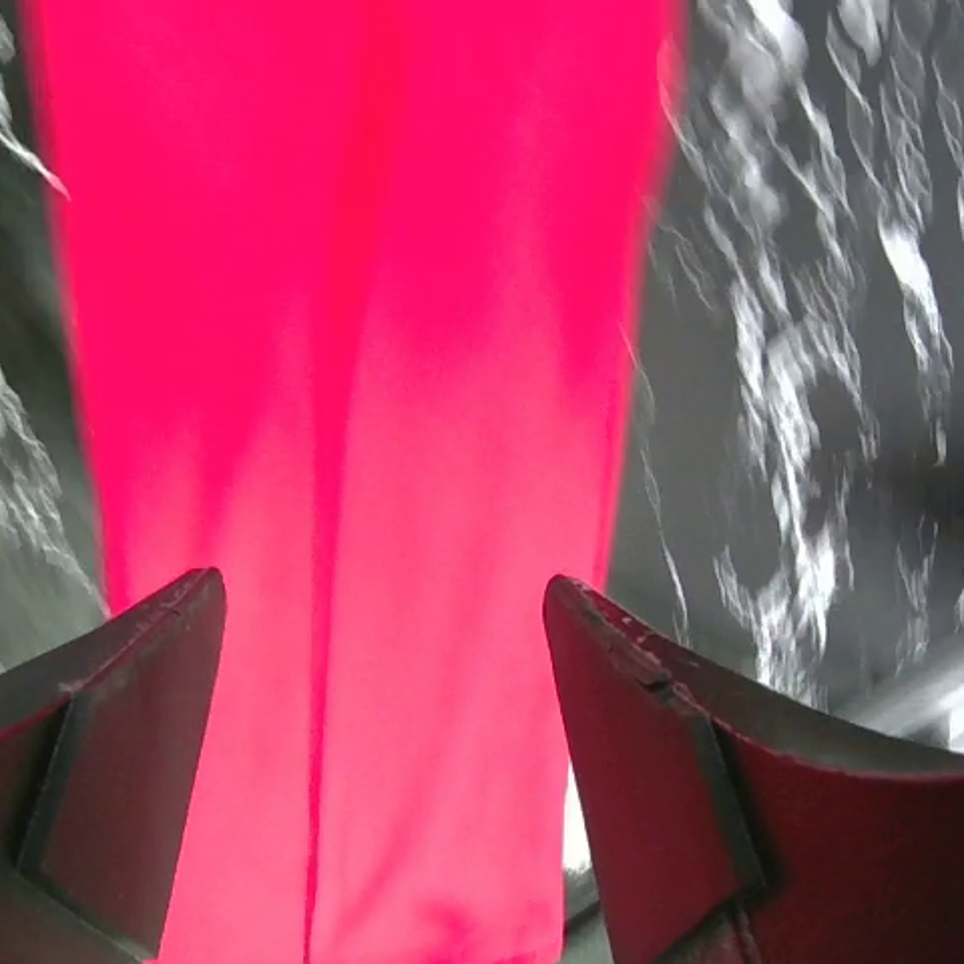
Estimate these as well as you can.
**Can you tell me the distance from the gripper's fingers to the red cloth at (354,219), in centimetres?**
14.4

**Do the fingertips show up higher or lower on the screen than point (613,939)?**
higher

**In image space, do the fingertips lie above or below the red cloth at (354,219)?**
below

